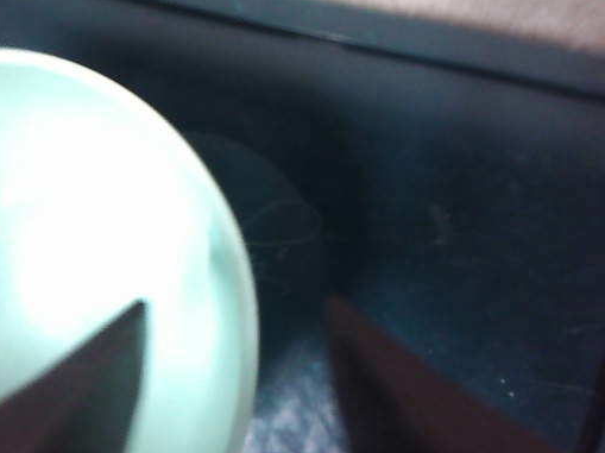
### Seen in this image, does the bowl at (21, 259) lie right or left of the gripper?
left

### The tray at (414, 189) is the target. Which way does the bowl at (21, 259) have to move in the image to reach it, right or left?
right

### Which vertical direction, in this photo, should the gripper move to put distance between itself and the tray at (414, 189)?
down

### The bowl at (21, 259) stays where it is. Does the tray at (414, 189) need to move up or down in the image to get there?
down

